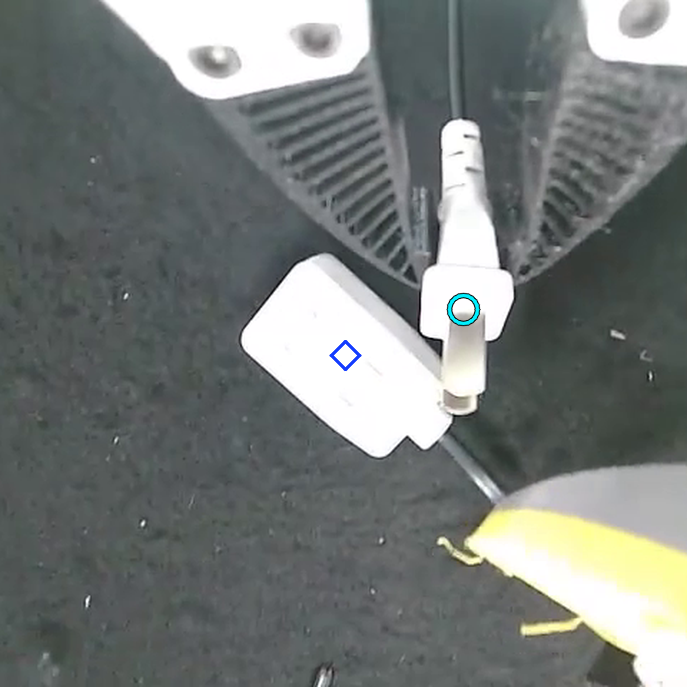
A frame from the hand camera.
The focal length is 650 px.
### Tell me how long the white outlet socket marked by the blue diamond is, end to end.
~54 mm

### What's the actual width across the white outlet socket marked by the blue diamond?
~32 mm

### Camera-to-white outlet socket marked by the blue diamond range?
~158 mm

